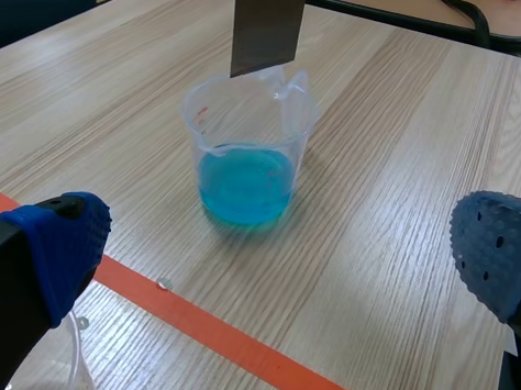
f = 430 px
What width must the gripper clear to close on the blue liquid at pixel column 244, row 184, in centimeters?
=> Close to 7.0 cm.
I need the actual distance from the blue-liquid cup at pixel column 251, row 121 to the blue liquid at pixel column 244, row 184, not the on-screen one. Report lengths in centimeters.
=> Best guess: 7.4 cm.
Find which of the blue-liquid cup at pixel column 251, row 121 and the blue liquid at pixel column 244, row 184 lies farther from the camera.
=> The blue-liquid cup, by depth.
